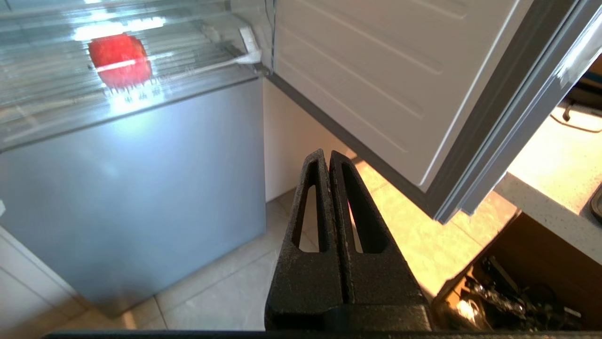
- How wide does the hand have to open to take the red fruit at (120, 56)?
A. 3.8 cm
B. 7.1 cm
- B.
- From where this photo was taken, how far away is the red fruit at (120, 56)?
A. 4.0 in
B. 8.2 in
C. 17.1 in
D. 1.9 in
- C.
